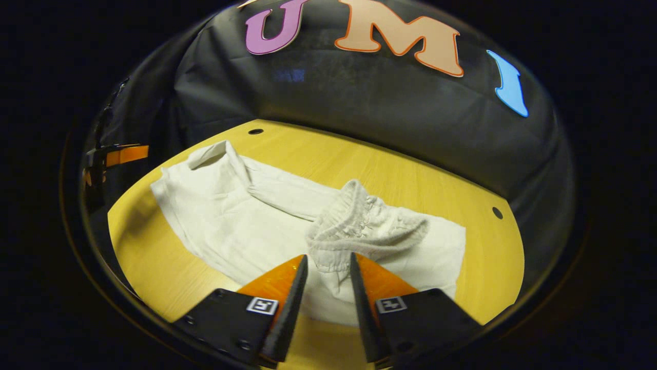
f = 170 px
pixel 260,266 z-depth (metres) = 0.158
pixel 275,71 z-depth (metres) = 0.401
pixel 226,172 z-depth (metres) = 0.287
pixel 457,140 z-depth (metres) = 0.368
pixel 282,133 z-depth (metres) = 0.524
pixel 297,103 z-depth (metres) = 0.483
